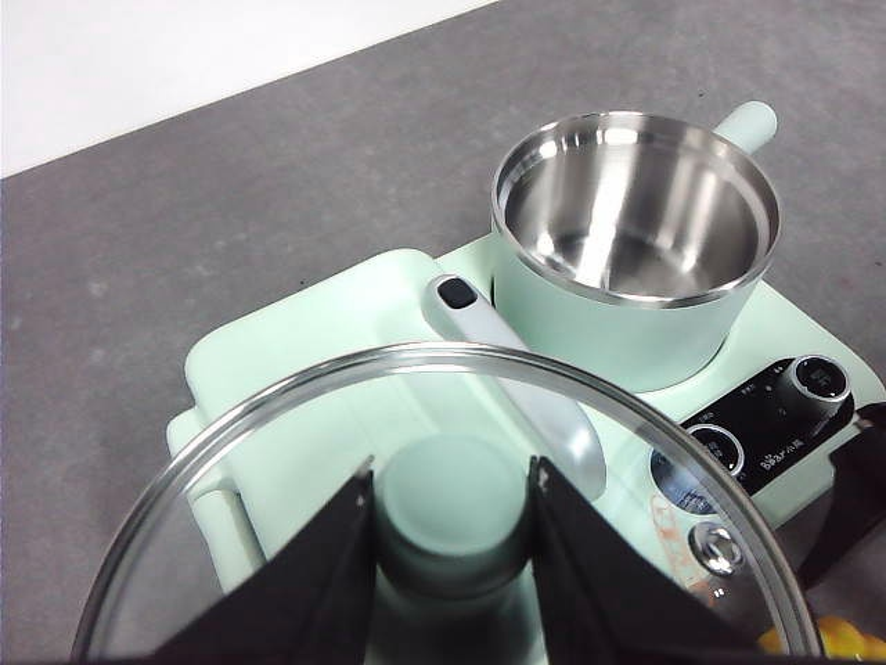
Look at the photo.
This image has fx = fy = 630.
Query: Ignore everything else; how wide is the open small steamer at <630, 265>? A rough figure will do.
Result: 15 centimeters
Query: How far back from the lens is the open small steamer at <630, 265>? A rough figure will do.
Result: 42 centimeters
